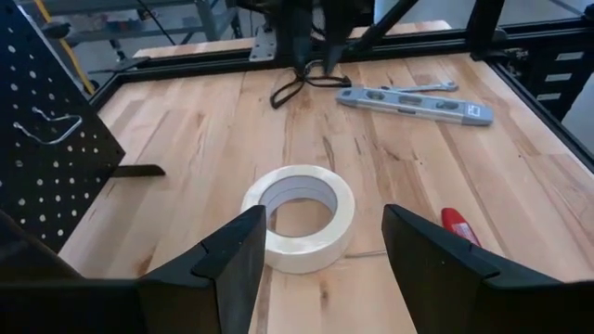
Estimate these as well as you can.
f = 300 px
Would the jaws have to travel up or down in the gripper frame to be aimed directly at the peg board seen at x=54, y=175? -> down
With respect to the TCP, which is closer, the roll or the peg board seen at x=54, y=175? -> the roll
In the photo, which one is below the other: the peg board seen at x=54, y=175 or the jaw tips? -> the jaw tips
